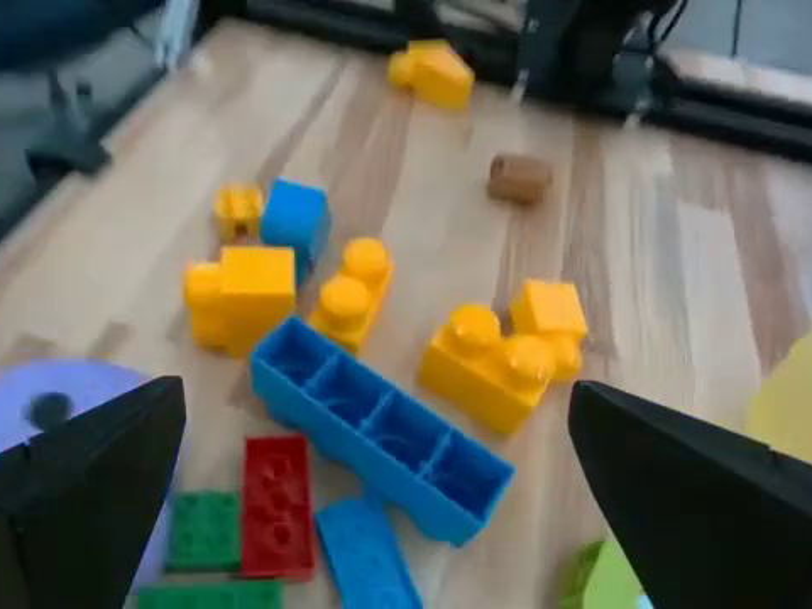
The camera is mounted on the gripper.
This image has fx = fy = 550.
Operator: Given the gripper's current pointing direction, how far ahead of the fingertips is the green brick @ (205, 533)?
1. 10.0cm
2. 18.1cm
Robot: 1
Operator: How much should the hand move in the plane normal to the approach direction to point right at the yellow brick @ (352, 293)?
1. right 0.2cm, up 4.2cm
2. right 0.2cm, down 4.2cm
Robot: 2
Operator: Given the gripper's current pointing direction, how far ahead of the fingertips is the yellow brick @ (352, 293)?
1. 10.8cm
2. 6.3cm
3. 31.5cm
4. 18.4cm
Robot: 4
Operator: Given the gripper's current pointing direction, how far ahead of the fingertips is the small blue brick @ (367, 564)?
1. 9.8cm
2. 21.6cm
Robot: 1
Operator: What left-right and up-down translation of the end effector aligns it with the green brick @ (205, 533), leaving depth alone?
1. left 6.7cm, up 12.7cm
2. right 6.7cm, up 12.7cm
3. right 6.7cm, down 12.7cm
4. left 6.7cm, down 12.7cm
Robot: 4
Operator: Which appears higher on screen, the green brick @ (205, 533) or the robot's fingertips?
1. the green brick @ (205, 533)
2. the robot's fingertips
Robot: 2
